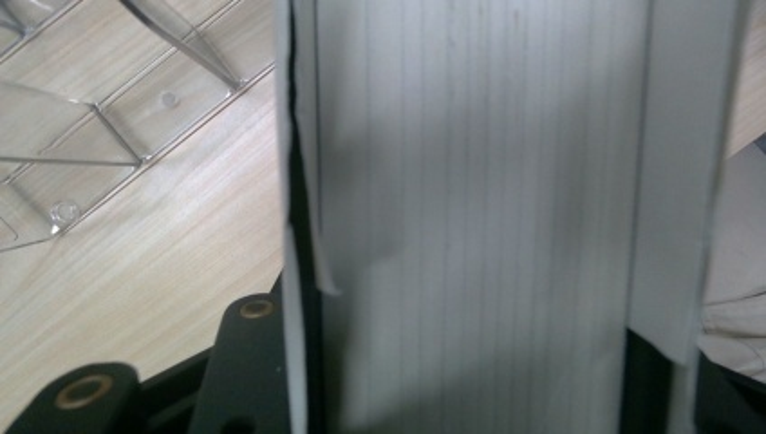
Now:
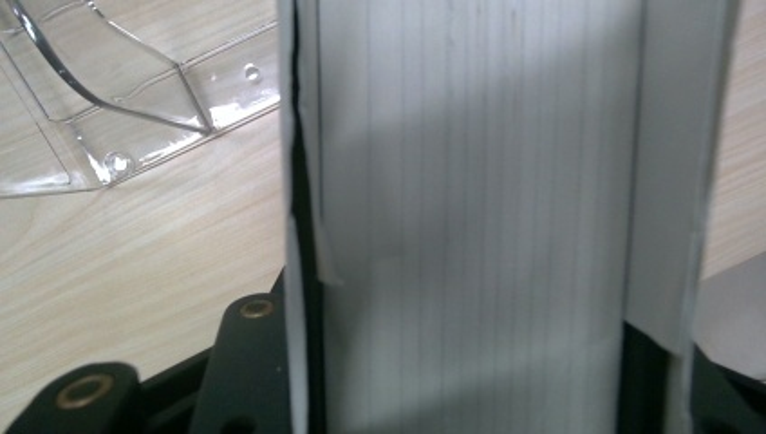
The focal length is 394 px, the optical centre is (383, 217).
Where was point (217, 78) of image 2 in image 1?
[137, 111]
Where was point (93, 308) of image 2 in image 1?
[75, 350]
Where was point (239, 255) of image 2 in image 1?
[199, 273]
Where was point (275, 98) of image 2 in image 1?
[196, 115]
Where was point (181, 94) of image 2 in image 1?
[105, 134]
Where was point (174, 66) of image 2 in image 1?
[92, 108]
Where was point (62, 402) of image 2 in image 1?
on the gripper
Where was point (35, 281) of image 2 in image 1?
[15, 336]
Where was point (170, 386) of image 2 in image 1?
on the gripper
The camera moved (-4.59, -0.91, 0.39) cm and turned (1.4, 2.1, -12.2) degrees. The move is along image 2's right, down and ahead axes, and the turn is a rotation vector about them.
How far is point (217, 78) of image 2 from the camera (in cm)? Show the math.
In image 1: (137, 111)
Lens distortion: small
With the camera's turn undone = (137, 111) rotated by (-1.4, -2.1, 12.2) degrees = (146, 67)
Parallax in x = 146 - 217 = -71 px
Pixels from centre = 146 - 383 = -237 px
Depth = (focal length × move right - pixels from centre × move ahead) / parallax = (394 × (-4.59) - (-237) × 0.39) / (-71) = (-1808.46 - (-92.43)) / (-71) = -1716.03 / (-71) = 24.2 cm
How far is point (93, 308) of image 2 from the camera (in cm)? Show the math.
In image 1: (75, 350)
Lens distortion: small
With the camera's turn undone = (75, 350) rotated by (-1.4, -2.1, 12.2) degrees = (26, 293)
Parallax in x = 26 - 93 = -67 px
Pixels from centre = 26 - 383 = -357 px
Depth = (focal length × move right - pixels from centre × move ahead) / parallax = (394 × (-4.59) - (-357) × 0.39) / (-67) = (-1808.46 - (-139.23)) / (-67) = -1669.23 / (-67) = 24.9 cm
